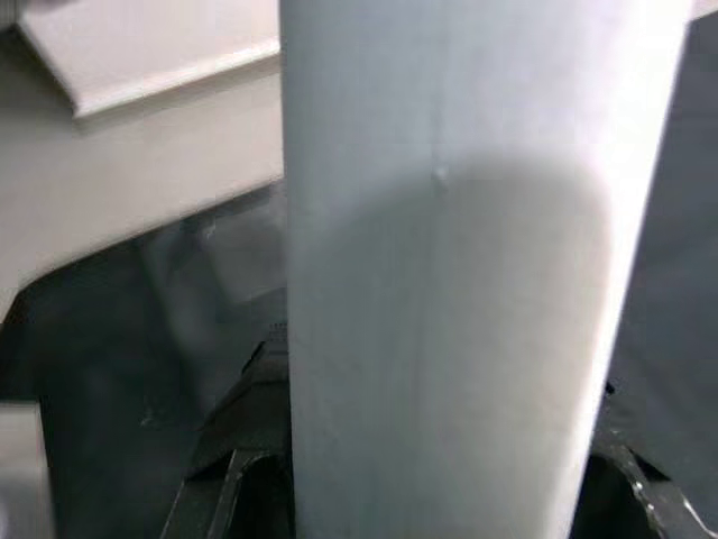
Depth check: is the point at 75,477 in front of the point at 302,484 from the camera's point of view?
No
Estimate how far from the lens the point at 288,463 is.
It's 6.0 centimeters away.
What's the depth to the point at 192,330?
Depth: 23.2 centimeters.
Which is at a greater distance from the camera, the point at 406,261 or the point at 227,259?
Farther: the point at 227,259
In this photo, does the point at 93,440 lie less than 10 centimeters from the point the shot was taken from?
No
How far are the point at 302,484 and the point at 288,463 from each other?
I get 0.3 centimeters.
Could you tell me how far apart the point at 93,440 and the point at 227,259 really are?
Around 10.6 centimeters.
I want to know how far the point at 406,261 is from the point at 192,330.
About 20.6 centimeters.
